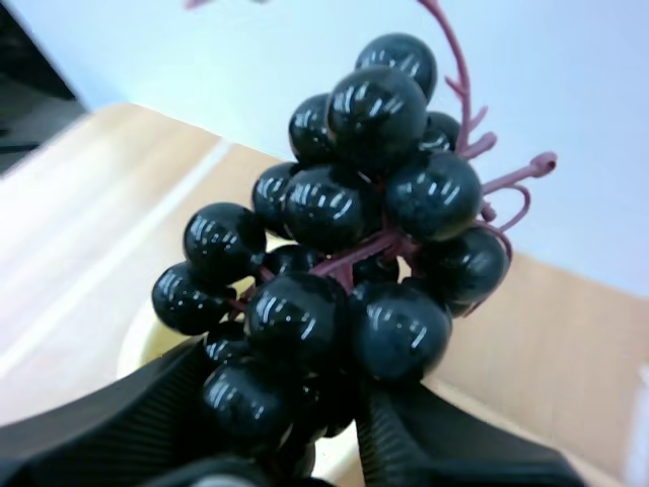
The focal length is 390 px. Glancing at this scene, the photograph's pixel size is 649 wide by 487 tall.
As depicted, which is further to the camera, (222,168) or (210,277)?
(222,168)

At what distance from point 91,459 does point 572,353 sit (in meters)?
0.319

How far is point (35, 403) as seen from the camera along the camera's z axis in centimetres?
30.8

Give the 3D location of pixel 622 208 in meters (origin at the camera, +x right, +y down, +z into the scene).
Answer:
(0.197, -0.026, 0.260)

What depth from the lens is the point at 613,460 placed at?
251 mm

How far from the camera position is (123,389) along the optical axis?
0.303 ft

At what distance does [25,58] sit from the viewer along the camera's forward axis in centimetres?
195.8

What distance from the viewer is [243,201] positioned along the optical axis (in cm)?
41.0

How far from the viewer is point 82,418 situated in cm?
7.5

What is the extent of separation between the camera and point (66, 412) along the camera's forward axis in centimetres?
7.9

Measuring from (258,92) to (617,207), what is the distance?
30.9 cm

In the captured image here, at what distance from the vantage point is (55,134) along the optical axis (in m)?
1.722

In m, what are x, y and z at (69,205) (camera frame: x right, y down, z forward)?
(-0.284, -0.046, 0.430)

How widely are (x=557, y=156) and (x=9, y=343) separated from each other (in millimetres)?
460

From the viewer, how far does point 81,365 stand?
1.058ft

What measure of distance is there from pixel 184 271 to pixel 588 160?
25.3 cm

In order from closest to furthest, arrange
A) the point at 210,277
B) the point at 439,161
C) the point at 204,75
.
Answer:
the point at 439,161, the point at 210,277, the point at 204,75

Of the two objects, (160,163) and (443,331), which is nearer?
(443,331)

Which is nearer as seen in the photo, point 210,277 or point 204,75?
point 210,277

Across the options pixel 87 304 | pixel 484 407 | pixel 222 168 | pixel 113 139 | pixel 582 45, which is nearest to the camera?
pixel 582 45

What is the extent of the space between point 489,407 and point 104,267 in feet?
1.171

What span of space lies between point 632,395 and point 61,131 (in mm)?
2108

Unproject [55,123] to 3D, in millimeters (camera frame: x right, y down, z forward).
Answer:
(-1237, -566, 1771)
